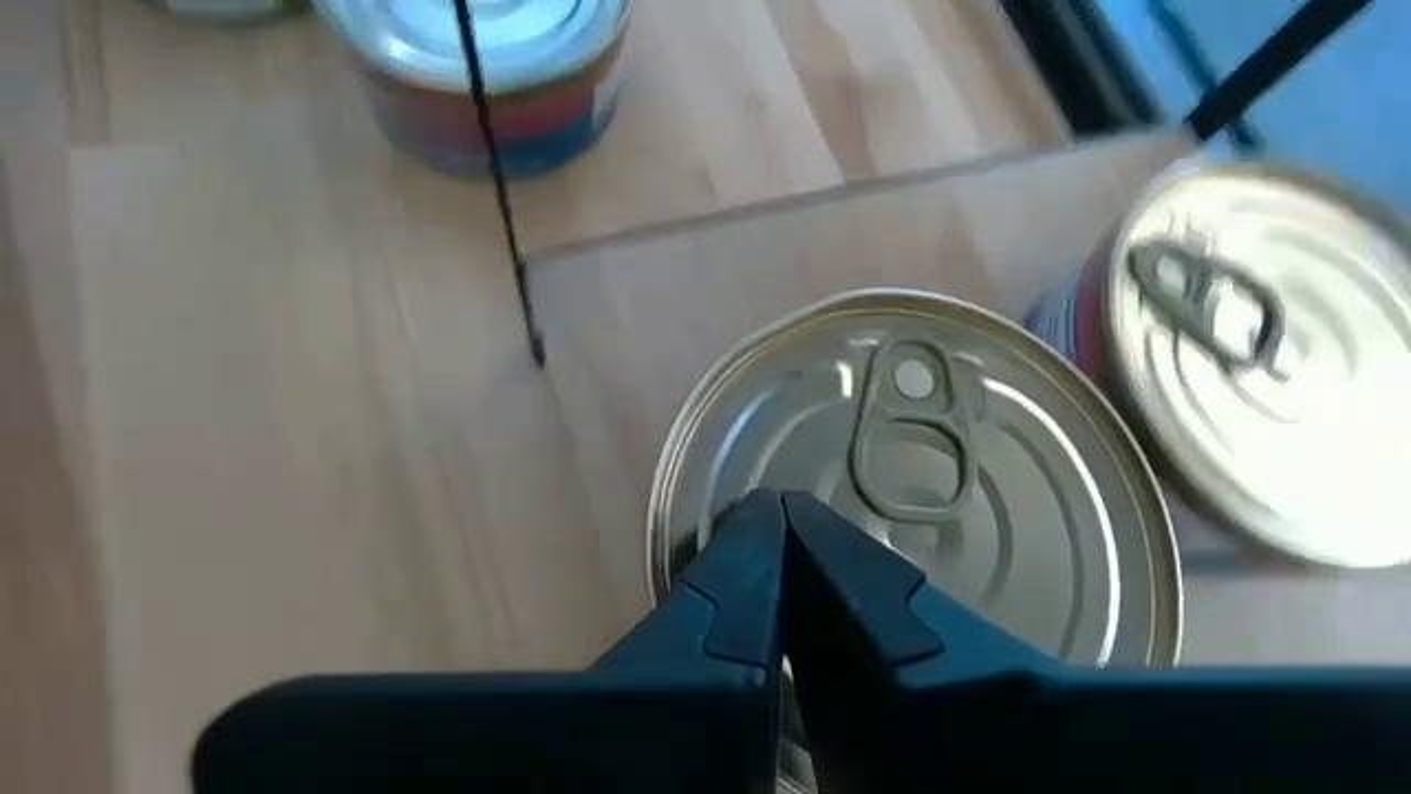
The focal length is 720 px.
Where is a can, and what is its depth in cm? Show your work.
Position in the image: (894, 406)
Endpoints: (671, 428), (1160, 501)
Apparent size = √((1160 - 671)² + (501 - 428)²) = 494 px
Actual size ≈ 8.2 cm
Depth = focal length × actual size / apparent size = 720 × 8.2 / 494 = 12.0 cm
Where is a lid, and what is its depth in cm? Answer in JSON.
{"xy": [541, 36], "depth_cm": 18.2}
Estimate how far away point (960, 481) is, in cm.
12.0
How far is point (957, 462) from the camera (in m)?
0.121
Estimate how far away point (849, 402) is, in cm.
11.9
